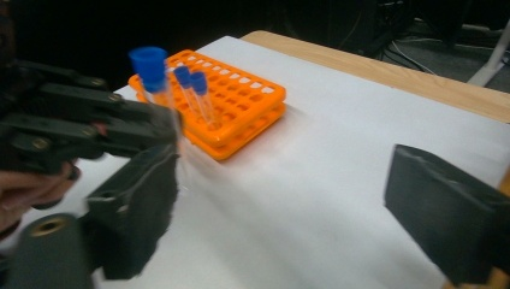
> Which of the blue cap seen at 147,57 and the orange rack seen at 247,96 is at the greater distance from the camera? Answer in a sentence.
Of the blue cap seen at 147,57 and the orange rack seen at 247,96, the one sitting further away is the orange rack.
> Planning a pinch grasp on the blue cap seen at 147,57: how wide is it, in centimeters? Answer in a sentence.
The blue cap seen at 147,57 is approximately 1.5 centimeters in width.
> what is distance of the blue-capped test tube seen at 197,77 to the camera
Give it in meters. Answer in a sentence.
The blue-capped test tube seen at 197,77 is at a depth of 0.255 meters.
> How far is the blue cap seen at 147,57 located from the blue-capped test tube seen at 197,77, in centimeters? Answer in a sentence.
The blue cap seen at 147,57 and the blue-capped test tube seen at 197,77 are 12.8 centimeters apart.
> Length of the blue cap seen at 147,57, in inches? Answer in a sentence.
Along its longest axis, the blue cap seen at 147,57 measures 0.9 inches.
